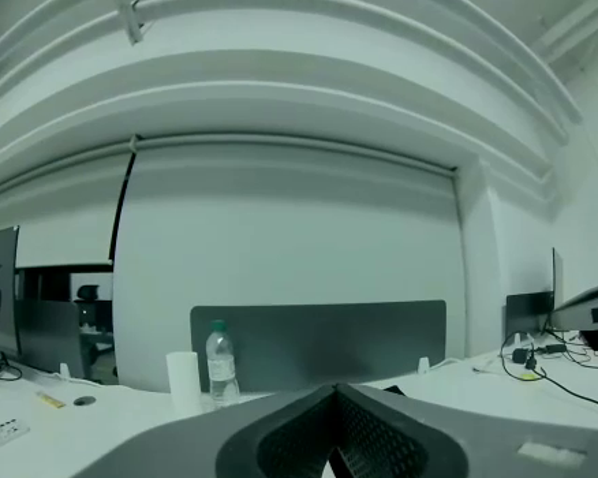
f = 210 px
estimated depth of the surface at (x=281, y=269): 83.0 cm.
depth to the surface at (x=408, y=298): 84.5 cm.
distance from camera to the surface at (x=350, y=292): 82.8 cm.
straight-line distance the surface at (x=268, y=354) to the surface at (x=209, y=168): 81.8 cm.
